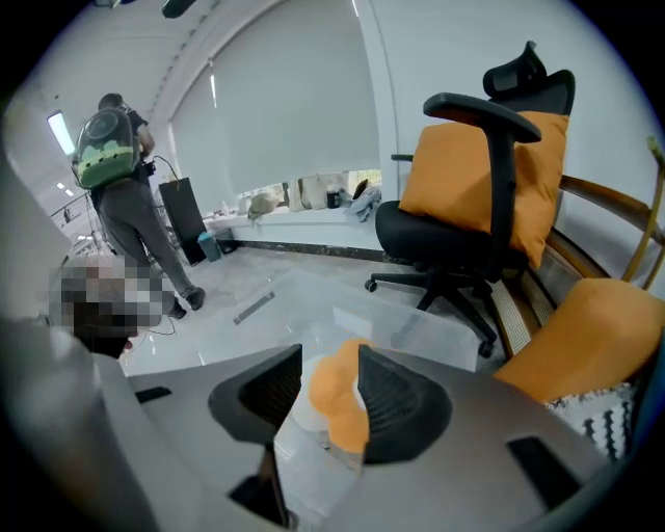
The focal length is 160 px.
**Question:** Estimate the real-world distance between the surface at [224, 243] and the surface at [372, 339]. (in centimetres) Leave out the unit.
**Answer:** 201.8

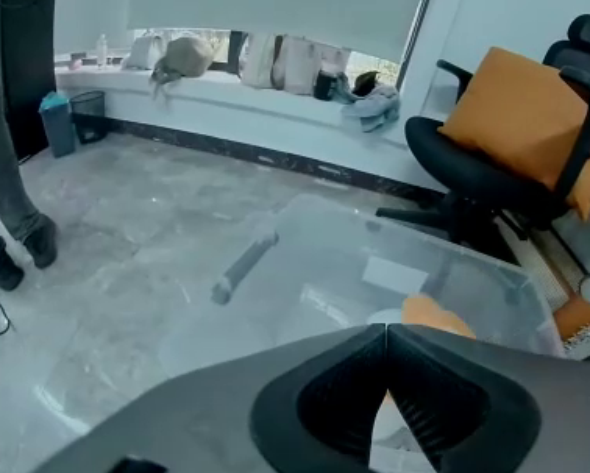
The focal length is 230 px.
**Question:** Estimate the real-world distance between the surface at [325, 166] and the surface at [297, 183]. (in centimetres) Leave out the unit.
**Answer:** 16.1

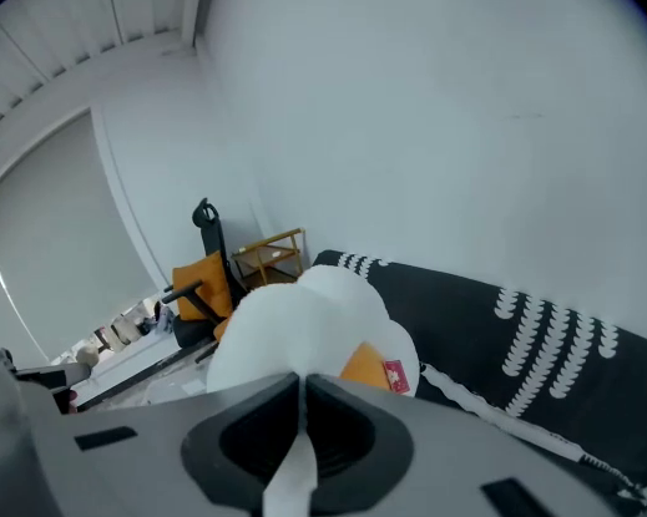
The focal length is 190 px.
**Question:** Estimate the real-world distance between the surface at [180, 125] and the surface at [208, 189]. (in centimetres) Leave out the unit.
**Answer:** 59.4

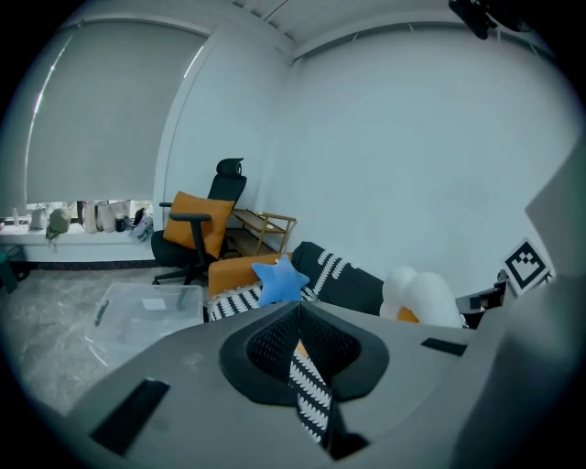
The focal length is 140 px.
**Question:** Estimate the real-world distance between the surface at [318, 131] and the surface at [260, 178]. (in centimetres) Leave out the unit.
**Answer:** 78.2

